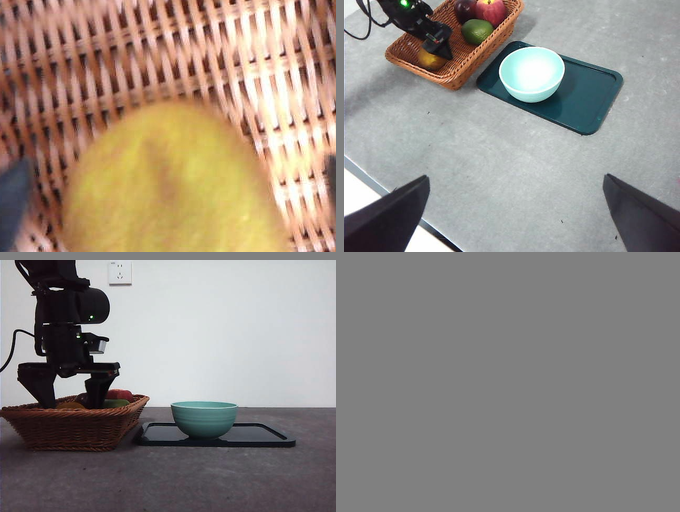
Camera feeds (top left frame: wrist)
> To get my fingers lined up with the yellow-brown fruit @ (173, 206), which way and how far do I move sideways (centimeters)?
left 0.3 centimeters
